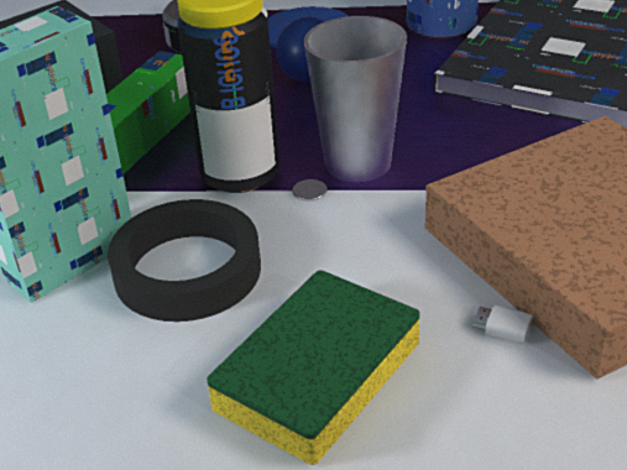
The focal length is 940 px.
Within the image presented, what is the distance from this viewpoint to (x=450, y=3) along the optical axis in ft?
2.838

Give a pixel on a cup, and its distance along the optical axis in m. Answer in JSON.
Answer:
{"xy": [356, 93], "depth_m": 0.659}

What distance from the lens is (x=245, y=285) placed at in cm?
61.5

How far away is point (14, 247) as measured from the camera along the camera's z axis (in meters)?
0.594

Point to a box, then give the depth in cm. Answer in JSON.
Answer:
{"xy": [37, 146], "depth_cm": 57.5}

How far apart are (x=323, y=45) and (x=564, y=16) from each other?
0.943ft

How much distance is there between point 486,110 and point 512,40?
95mm

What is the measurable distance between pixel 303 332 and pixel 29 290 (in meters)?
0.197

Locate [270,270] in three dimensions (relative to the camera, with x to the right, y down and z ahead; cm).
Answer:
(-3.0, 2.4, 64.0)

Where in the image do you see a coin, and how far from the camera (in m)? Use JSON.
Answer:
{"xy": [309, 189], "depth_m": 0.707}

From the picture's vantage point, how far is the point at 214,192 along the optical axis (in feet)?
2.350

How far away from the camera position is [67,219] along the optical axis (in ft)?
2.024

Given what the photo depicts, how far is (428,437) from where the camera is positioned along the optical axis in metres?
0.522

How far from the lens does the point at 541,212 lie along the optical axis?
2.008 ft

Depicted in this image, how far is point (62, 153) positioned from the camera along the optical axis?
0.592m

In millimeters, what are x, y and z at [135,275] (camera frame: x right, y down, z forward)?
(-116, 26, 606)
